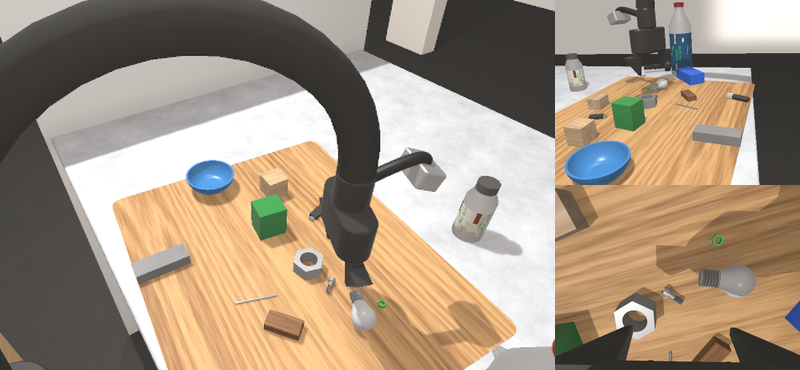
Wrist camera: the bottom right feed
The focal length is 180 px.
### distance the bulb seen at (729,280) and the block seen at (714,351)
[a] 158 millimetres
[b] 89 millimetres
[b]

### Tell me how far into the scene the block seen at (714,351) sits, measured from the camera.
[a] 523 millimetres
[b] 844 millimetres
[c] 325 millimetres
[d] 201 millimetres
[d]

### Between the nut seen at (639,305) and the spot at (723,220), what's the distance?
[a] 221 millimetres
[b] 111 millimetres
[c] 157 millimetres
[b]

### How far is the bulb seen at (729,280) from where the picture was taken?
[a] 161 millimetres
[b] 92 millimetres
[a]

### depth from camera for the spot at (716,305)
[a] 398 millimetres
[b] 198 millimetres
[b]

### How much distance separates the camera from the spot at (724,224)?
[a] 171 millimetres
[b] 325 millimetres
[c] 1165 millimetres
[d] 615 millimetres
[a]

